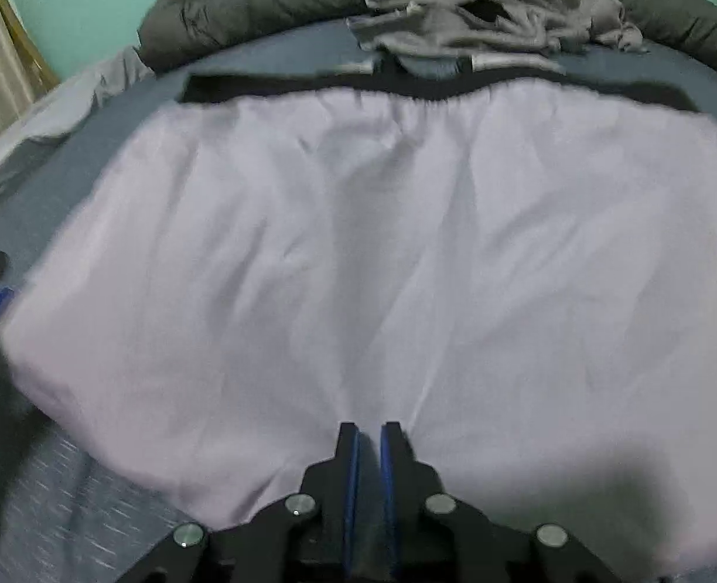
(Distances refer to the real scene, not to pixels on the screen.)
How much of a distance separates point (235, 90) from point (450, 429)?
0.960 ft

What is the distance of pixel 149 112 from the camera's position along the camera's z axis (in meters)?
0.48

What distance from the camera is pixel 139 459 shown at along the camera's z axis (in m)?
0.10

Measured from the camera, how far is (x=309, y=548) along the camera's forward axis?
57 mm

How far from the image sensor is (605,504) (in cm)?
6.3

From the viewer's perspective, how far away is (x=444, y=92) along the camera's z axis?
21.4 centimetres

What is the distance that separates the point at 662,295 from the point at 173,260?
17.5cm

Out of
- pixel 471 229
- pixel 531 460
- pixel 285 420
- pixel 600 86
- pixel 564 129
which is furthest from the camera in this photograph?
pixel 600 86

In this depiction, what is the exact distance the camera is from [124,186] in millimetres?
189

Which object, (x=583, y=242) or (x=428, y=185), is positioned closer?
(x=583, y=242)

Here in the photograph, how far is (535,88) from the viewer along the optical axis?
0.631 feet

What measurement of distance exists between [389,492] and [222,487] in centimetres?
5.3

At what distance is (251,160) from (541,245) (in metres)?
0.14

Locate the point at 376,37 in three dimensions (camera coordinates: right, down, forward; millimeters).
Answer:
(20, -340, 388)

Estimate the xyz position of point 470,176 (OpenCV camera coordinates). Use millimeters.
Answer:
(45, -48, 137)

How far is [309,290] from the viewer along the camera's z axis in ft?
0.38

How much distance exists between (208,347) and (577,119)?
0.20 metres

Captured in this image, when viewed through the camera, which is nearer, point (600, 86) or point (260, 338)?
point (260, 338)

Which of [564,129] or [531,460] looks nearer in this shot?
[531,460]

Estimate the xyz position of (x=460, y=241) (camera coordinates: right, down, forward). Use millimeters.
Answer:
(34, -18, 118)

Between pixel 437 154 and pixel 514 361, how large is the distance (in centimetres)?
10.0

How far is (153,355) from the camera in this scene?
0.370ft

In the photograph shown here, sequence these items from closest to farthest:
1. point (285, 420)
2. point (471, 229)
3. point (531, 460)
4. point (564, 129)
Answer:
1. point (531, 460)
2. point (285, 420)
3. point (471, 229)
4. point (564, 129)
